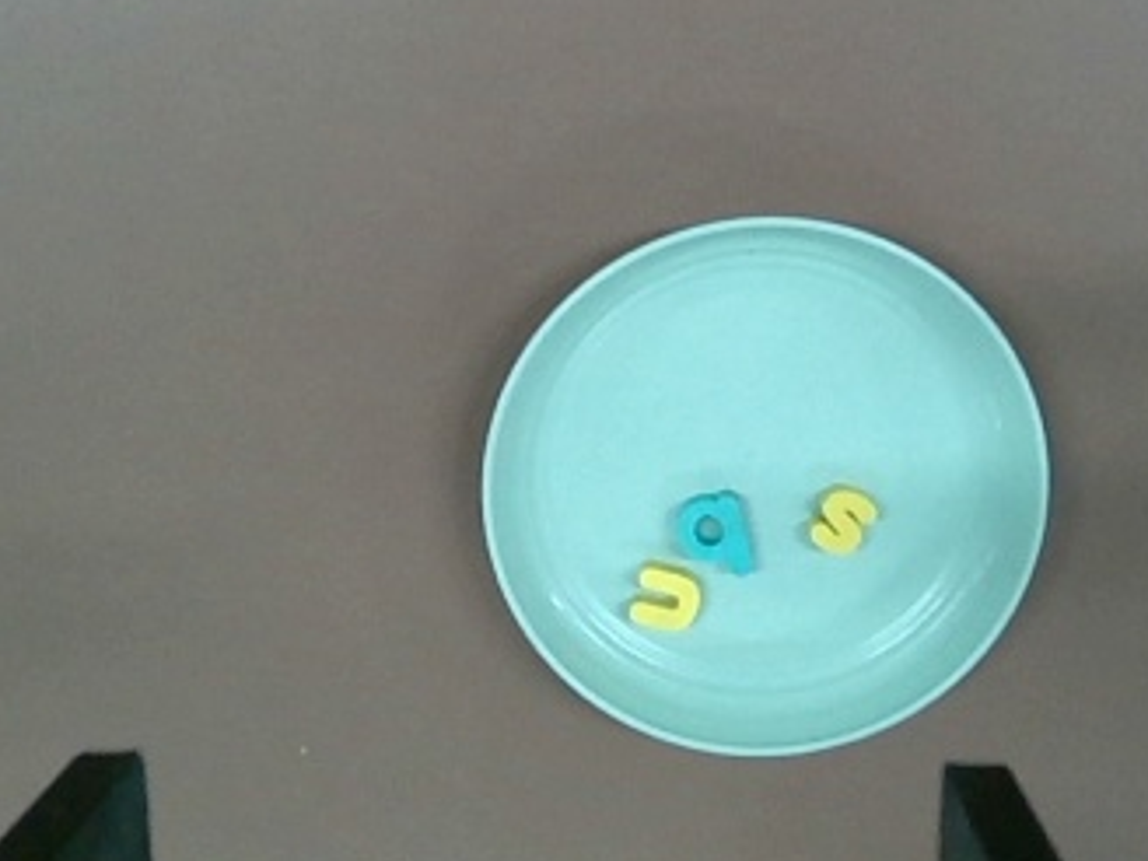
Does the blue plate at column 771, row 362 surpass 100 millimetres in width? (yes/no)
yes
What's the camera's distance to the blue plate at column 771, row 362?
approx. 488 millimetres
